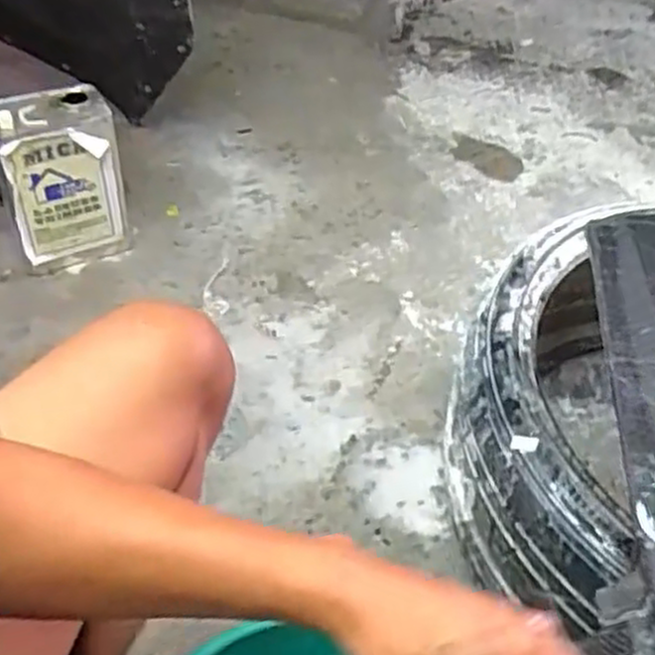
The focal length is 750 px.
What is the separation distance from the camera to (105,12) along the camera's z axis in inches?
49.61

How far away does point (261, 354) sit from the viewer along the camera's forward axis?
108.7 cm

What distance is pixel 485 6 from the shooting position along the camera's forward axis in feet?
6.007

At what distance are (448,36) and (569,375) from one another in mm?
1114

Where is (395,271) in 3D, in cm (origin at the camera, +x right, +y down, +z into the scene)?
(11.1, -9.2, 119.5)

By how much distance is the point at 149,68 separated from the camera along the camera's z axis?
1317mm

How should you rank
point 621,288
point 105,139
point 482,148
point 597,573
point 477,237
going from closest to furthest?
point 597,573, point 621,288, point 105,139, point 477,237, point 482,148

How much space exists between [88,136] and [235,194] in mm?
333

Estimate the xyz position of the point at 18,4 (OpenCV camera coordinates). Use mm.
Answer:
(-547, -580, 1363)

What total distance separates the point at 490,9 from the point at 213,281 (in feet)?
3.772

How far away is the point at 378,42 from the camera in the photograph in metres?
1.776

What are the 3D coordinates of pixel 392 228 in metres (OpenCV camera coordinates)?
(0.113, -0.170, 1.265)

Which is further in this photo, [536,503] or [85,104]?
[85,104]

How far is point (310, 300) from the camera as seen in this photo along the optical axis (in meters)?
1.160

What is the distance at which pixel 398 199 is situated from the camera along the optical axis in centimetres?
132.1

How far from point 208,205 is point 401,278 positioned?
38.1 cm

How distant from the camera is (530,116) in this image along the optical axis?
5.000 feet

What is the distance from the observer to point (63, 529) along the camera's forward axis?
0.389 meters

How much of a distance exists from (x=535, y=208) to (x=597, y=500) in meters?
0.787

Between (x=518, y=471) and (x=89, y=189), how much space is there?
0.747 meters

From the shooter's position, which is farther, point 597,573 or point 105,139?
point 105,139

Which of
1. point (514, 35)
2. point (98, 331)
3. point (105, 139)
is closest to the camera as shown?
point (98, 331)
